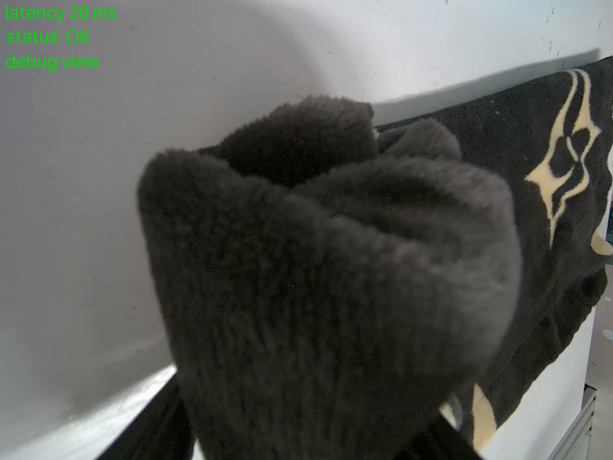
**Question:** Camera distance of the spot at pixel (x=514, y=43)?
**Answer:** roughly 199mm

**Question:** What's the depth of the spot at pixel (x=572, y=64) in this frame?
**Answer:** roughly 259mm

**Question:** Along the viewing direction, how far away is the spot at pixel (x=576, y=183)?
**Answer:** roughly 263mm

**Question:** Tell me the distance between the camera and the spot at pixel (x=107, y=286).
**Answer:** roughly 87mm

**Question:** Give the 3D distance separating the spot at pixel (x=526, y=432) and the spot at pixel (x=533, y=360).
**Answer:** roughly 127mm

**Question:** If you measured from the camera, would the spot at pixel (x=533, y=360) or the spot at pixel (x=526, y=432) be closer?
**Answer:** the spot at pixel (x=533, y=360)

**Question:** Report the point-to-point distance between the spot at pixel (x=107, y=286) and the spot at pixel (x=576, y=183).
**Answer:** roughly 368mm

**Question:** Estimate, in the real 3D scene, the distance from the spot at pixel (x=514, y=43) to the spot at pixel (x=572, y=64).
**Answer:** roughly 116mm

